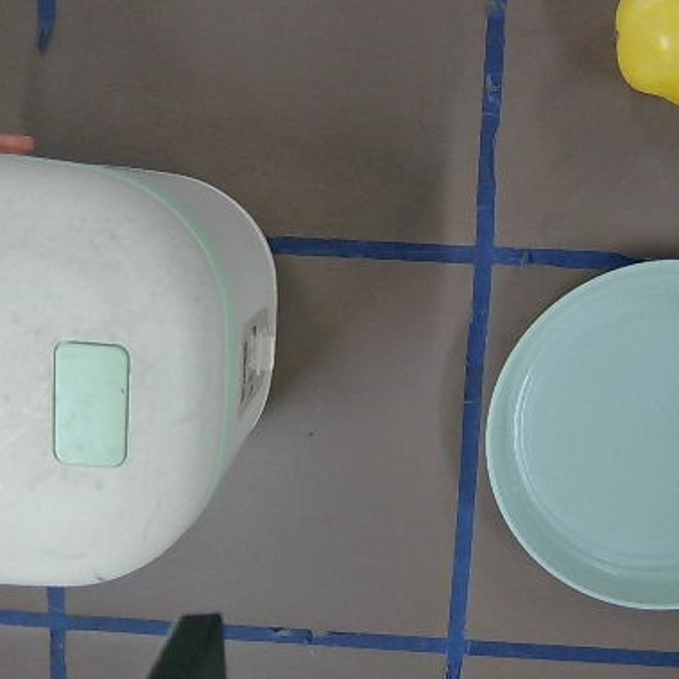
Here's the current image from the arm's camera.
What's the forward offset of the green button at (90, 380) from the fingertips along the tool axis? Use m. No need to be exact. Roughly 0.14 metres ahead of the tips.
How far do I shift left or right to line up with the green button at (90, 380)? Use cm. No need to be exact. Roughly 13 centimetres to the left for the green button at (90, 380).
